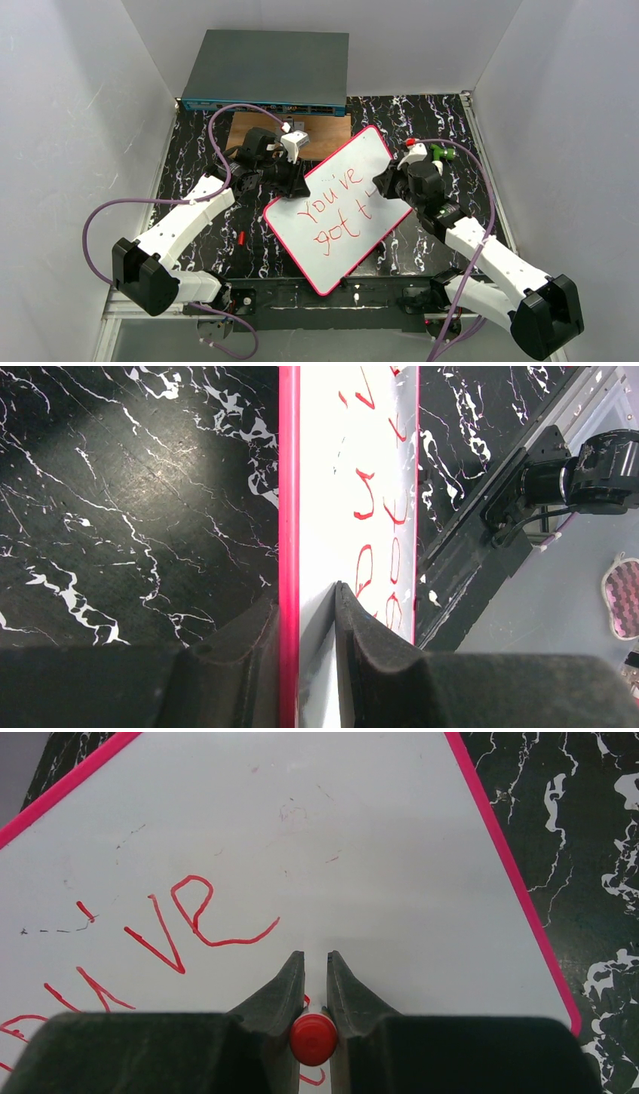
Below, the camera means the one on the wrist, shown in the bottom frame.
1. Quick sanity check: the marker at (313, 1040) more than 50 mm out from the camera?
Yes
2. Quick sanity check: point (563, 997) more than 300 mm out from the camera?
No
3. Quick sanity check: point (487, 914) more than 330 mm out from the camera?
No
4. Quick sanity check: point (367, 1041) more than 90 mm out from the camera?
No
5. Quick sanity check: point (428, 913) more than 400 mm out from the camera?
No
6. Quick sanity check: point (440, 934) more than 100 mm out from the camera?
Yes
